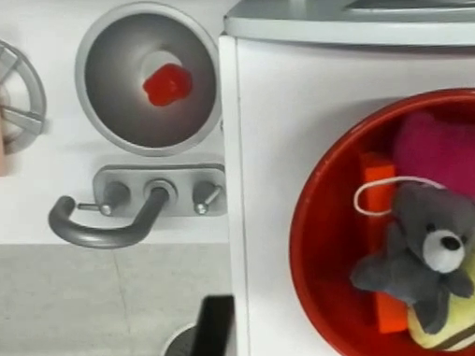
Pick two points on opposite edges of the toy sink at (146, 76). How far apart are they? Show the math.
Real size ≈ 15.9 cm
Edge pixels: (142, 2), (152, 155)
Size in pixels = √((152 - 142)² + (155 - 2)²) = 153 px
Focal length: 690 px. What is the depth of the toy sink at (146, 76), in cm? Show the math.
Depth = focal length × real size / size in pixels = 690 × 15.9 / 153 = 71.7 cm
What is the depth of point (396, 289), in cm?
32.4
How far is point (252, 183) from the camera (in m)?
0.376
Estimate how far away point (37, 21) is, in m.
0.709
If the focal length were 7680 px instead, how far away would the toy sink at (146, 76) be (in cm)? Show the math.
Depth = focal length × real size / size in pixels = 7680 × 15.9 / 153 = 798.1 cm
